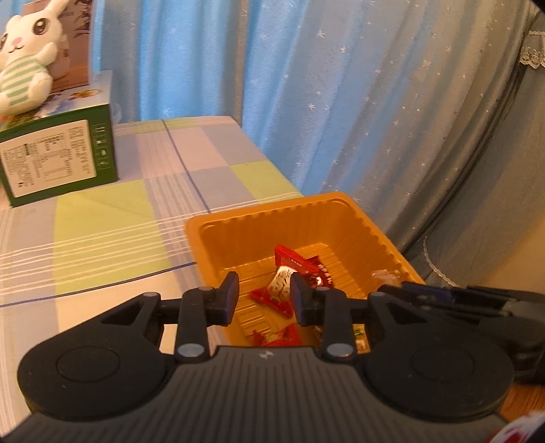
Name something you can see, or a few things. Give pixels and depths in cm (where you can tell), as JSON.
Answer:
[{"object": "red-wrapped candy", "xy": [290, 283]}, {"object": "orange tray", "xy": [258, 218], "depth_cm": 27.1}]

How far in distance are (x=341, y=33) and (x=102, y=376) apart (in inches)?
28.73

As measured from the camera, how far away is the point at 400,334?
0.203 feet

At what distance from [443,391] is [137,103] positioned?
0.674m

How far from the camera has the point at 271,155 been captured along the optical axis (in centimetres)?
80.8

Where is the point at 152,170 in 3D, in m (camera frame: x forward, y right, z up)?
(0.381, -0.184, 0.072)

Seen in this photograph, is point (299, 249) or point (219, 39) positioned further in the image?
point (219, 39)

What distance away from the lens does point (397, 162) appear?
870 millimetres

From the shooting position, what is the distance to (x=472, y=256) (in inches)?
31.33

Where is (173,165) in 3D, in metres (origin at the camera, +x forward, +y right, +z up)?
(0.403, -0.155, 0.084)

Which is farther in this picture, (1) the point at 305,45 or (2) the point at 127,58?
(1) the point at 305,45

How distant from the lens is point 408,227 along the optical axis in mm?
1142

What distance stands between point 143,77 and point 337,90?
20.04 inches

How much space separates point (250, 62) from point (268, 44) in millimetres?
68

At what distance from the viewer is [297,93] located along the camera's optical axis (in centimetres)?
65.3

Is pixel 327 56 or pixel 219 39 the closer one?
pixel 219 39

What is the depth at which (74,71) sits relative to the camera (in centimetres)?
28.5

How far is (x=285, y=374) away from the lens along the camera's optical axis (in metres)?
0.052
